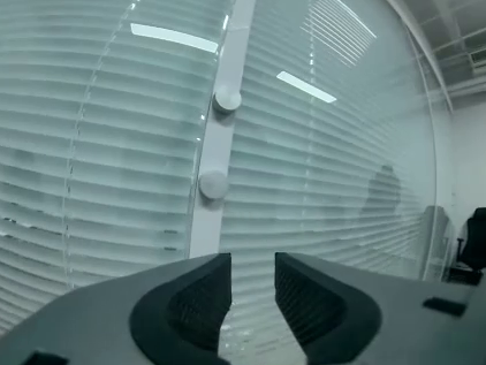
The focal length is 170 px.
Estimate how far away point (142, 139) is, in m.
0.189
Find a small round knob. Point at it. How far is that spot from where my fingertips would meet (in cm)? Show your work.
Where the fingertips would meet: at (262, 246), depth ≈ 11.0 cm
Small round knob: at (211, 183), depth ≈ 18.6 cm
Forward = object depth − fingertip depth = 18.6 − 11.0 = 7.6 cm
Right of the fingertips ≈ -5.1 cm
Down from the fingertips ≈ -3.5 cm
Straight-line distance = √(forward² + right² + down²) = √(7.6² + (-5.1)² + (-3.5)²) = 9.8 cm
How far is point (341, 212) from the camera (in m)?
0.320
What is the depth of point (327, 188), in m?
0.304
